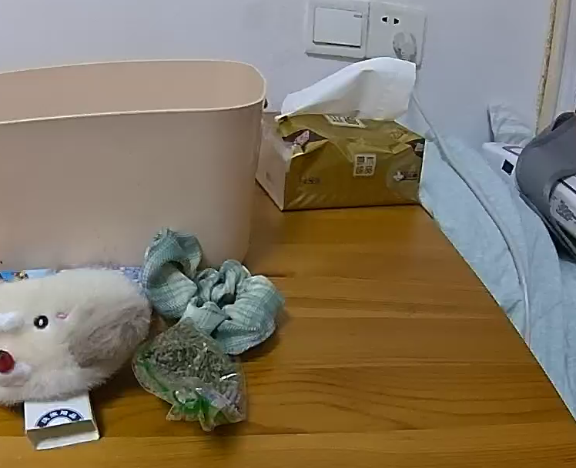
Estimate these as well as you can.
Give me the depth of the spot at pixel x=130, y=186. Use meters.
The spot at pixel x=130, y=186 has a depth from the camera of 0.325 meters.
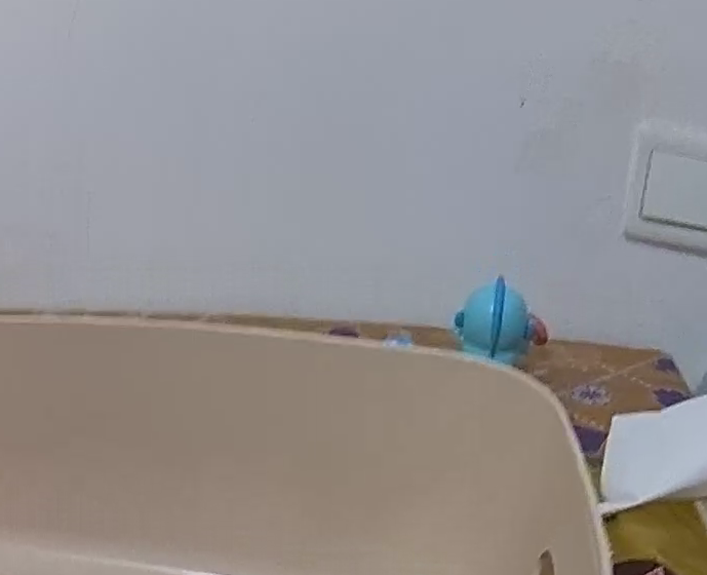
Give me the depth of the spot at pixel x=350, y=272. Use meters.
The spot at pixel x=350, y=272 has a depth from the camera of 0.589 meters.
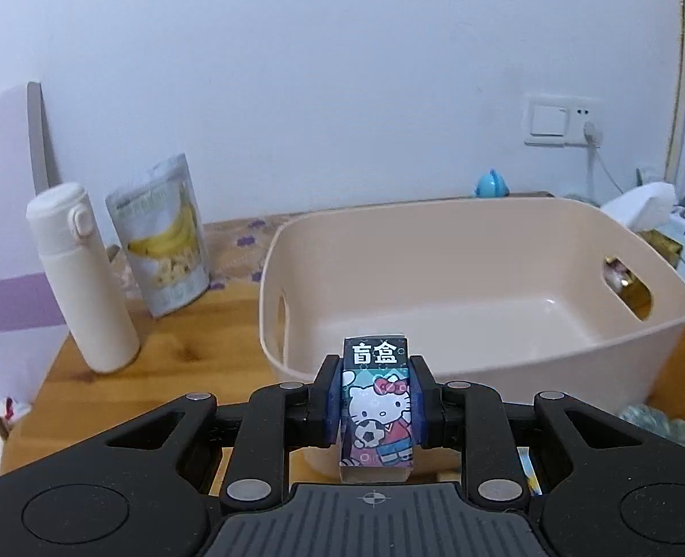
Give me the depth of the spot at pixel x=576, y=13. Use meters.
The spot at pixel x=576, y=13 has a depth from the camera of 0.539 meters.
